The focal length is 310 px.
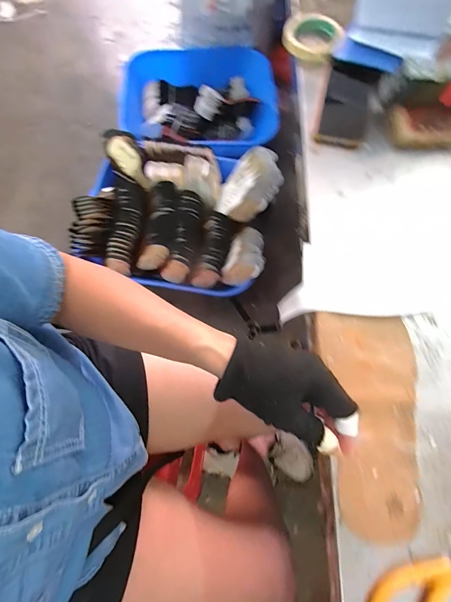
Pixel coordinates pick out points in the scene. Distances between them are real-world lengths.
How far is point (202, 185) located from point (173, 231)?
18.6cm

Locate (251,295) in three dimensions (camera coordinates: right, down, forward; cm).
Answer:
(9.3, -2.4, 109.4)

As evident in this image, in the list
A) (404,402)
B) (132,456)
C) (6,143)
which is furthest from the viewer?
(6,143)

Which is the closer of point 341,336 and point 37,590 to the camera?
point 37,590

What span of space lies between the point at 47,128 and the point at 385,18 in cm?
148.1

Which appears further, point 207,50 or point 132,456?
point 207,50

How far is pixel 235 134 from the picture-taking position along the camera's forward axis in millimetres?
1259

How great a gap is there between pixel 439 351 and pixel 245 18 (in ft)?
4.53

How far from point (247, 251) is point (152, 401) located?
0.60 meters

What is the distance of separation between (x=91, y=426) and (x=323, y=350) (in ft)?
0.85

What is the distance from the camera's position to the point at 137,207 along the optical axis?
0.94 meters

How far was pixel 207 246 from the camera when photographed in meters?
0.91

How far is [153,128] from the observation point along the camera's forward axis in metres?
1.20

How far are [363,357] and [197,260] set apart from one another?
639mm

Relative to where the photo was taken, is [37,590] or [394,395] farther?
[394,395]

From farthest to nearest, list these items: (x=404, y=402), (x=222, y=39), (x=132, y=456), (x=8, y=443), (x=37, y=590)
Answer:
(x=222, y=39) > (x=132, y=456) > (x=404, y=402) > (x=37, y=590) > (x=8, y=443)

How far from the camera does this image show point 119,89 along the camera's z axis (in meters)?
1.32

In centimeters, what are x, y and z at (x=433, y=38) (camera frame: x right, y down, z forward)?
(33.1, -41.9, 46.7)

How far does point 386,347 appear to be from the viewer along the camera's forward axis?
349 mm

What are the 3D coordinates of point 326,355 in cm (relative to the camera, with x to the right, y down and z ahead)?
(11.5, 6.0, 35.6)

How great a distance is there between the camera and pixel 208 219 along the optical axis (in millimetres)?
915

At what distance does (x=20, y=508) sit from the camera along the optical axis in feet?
0.64

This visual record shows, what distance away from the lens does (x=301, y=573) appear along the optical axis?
86.0 centimetres
